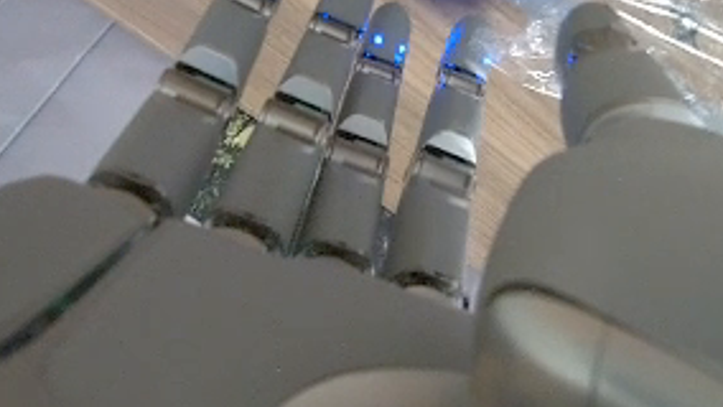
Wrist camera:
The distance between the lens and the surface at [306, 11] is 10 inches.
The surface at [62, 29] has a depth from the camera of 15 inches.
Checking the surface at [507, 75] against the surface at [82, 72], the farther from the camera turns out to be the surface at [82, 72].
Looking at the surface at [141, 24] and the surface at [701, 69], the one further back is the surface at [141, 24].
